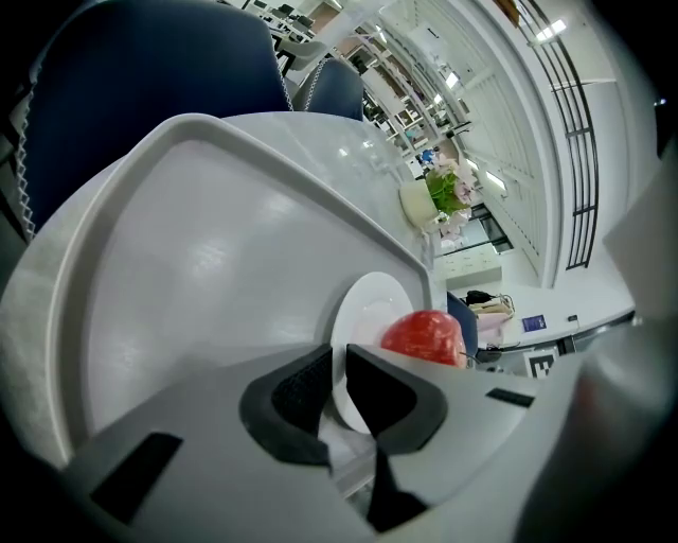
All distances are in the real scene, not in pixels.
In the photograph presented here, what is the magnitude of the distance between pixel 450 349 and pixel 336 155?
0.949 ft

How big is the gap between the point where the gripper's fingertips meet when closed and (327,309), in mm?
29

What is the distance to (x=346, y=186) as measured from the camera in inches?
8.61

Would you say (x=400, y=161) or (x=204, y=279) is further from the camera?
(x=400, y=161)

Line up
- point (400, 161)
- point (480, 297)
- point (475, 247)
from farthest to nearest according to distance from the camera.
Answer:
point (475, 247), point (480, 297), point (400, 161)

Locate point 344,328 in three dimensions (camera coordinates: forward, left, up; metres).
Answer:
(0.120, -0.005, -0.046)

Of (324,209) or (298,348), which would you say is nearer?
(298,348)

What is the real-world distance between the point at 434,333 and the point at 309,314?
0.101 meters

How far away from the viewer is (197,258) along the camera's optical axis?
0.224 feet

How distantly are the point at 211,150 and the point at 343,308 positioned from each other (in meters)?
0.155

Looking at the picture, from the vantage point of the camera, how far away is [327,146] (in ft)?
0.704

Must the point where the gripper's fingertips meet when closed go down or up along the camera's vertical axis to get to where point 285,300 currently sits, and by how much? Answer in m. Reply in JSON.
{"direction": "up", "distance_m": 0.033}

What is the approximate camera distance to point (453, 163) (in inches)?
11.16

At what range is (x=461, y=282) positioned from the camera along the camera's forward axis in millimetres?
3388

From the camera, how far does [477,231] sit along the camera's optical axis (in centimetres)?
393.5

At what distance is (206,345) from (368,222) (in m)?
0.172

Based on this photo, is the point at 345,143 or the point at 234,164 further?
the point at 345,143

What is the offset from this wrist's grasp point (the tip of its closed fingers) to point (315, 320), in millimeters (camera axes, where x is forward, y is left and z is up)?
(1, 24, 16)

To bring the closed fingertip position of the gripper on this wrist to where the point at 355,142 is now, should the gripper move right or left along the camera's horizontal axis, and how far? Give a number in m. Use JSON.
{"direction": "right", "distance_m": 0.030}

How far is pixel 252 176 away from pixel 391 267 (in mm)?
192

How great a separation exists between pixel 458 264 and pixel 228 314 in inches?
184.62

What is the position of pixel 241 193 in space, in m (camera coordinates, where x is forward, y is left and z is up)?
(0.092, 0.065, 0.050)

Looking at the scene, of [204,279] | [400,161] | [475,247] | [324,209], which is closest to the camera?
[204,279]

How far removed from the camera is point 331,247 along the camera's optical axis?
14.1 cm

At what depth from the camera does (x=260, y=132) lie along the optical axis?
0.427ft

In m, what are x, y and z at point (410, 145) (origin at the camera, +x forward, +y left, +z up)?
(1.845, -1.034, 1.759)

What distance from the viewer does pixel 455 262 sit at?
367.5 centimetres
